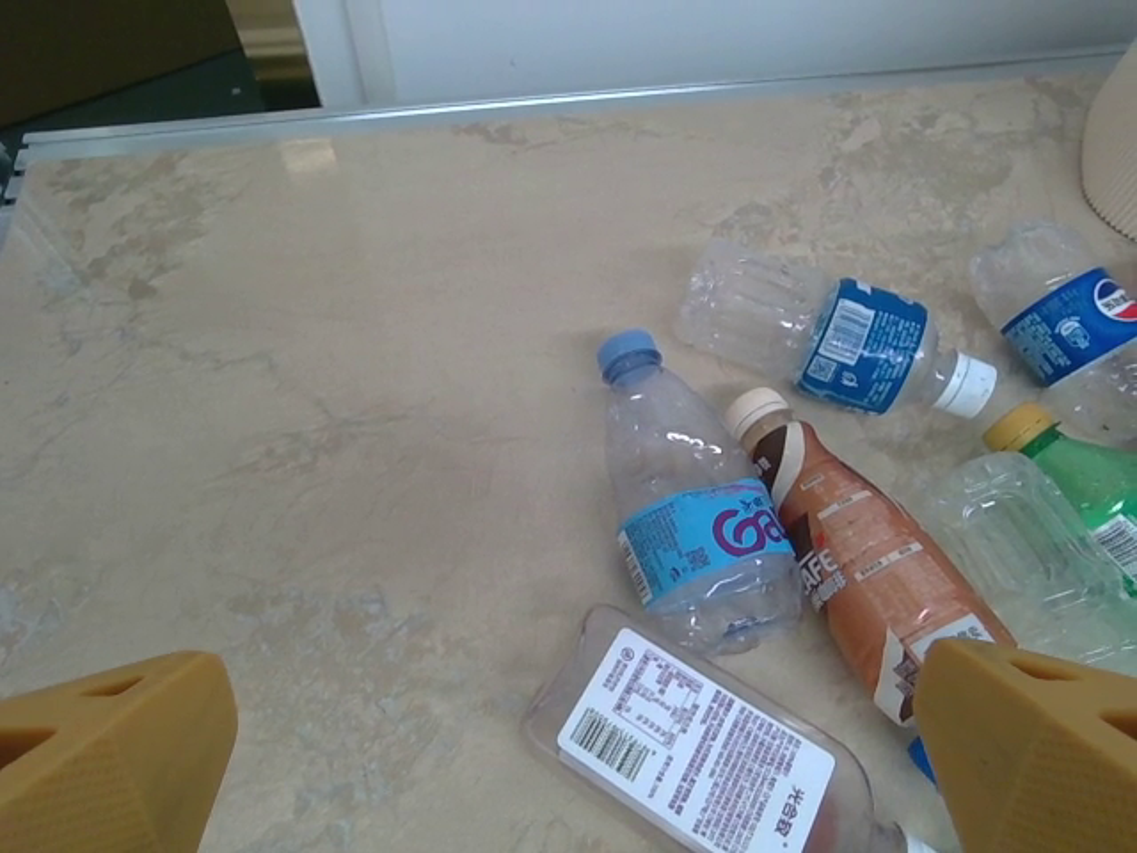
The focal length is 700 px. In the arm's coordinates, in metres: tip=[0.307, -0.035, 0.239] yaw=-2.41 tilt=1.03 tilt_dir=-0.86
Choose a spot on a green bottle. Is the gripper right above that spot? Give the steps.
Green bottle: at (1095, 475)
Spot straight below the gripper: (545, 803)
Error right in the image ~ 0.247 m
Error up in the image ~ 0.130 m
Image right, in the arm's axes = (cos(yaw), sin(yaw)) = (cos(-2.41), sin(-2.41)) = (-0.744, -0.668)
Image up, in the arm's axes = (-sin(yaw), cos(yaw)) = (0.668, -0.744)
Move = error right * image right + error up * image up = 0.247 * (-0.744, -0.668) + 0.130 * (0.668, -0.744) = (-0.097, -0.262) m
Target = tip + move = (0.307, -0.035) + (-0.097, -0.262) = (0.210, -0.297) m
Distance to move = sqrt((-0.097)**2 + (-0.262)**2) = 0.279 m
Lined up (within 0.02 m)? 0.279 >= 0.02, so no
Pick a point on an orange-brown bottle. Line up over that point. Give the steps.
Orange-brown bottle: at (890, 594)
Spot straight below the gripper: (545, 803)
Error right in the image ~ 0.136 m
Error up in the image ~ 0.071 m
Image right, in the arm's axes = (cos(yaw), sin(yaw)) = (cos(-2.41), sin(-2.41)) = (-0.744, -0.668)
Image up, in the arm's axes = (-sin(yaw), cos(yaw)) = (0.668, -0.744)
Move = error right * image right + error up * image up = 0.136 * (-0.744, -0.668) + 0.071 * (0.668, -0.744) = (-0.054, -0.144) m
Target = tip + move = (0.307, -0.035) + (-0.054, -0.144) = (0.253, -0.179) m
Distance to move = sqrt((-0.054)**2 + (-0.144)**2) = 0.154 m
Lined up already (within 0.02 m)? 0.154 >= 0.02, so no
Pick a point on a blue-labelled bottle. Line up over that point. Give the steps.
Blue-labelled bottle: at (707, 555)
Spot straight below the gripper: (545, 803)
Error right in the image ~ 0.065 m
Error up in the image ~ 0.088 m
Image right, in the arm's axes = (cos(yaw), sin(yaw)) = (cos(-2.41), sin(-2.41)) = (-0.744, -0.668)
Image up, in the arm's axes = (-sin(yaw), cos(yaw)) = (0.668, -0.744)
Move = error right * image right + error up * image up = 0.065 * (-0.744, -0.668) + 0.088 * (0.668, -0.744) = (0.010, -0.109) m
Target = tip + move = (0.307, -0.035) + (0.010, -0.109) = (0.317, -0.144) m
Distance to move = sqrt(0.010**2 + (-0.109)**2) = 0.109 m
Lined up already (within 0.02 m)? 0.109 >= 0.02, so no
